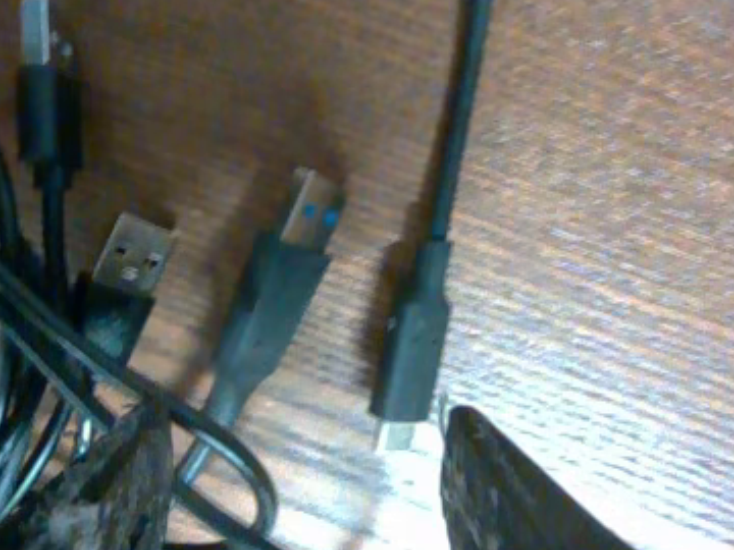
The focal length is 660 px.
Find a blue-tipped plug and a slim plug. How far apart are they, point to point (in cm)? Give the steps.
Blue-tipped plug: pixel (288, 265), depth ≈ 12.0 cm
Slim plug: pixel (410, 349), depth ≈ 12.6 cm
Gap in the image plane ≈ 2.8 cm
Depth gap = 12.6 - 12.0 = 0.6 cm
Total distance = √(gap in the image plane² + depth gap²) = √(2.8² + 0.6²) = 2.9 cm
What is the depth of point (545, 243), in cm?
12.6
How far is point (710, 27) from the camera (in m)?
0.12
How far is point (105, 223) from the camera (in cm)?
12.9
